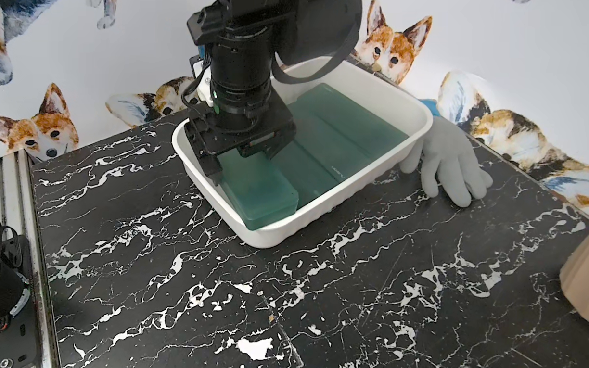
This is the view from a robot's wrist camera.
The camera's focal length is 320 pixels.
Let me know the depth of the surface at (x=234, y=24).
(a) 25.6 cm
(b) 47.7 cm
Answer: (a) 25.6 cm
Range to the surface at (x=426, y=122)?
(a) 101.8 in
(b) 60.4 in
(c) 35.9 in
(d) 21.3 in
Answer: (d) 21.3 in
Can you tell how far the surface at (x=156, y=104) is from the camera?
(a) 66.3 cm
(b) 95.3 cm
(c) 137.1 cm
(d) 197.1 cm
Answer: (a) 66.3 cm
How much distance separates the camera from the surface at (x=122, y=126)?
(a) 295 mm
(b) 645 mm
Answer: (b) 645 mm
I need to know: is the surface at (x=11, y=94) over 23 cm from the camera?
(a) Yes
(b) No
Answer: (a) Yes
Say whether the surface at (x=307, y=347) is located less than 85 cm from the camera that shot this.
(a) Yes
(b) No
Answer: (a) Yes
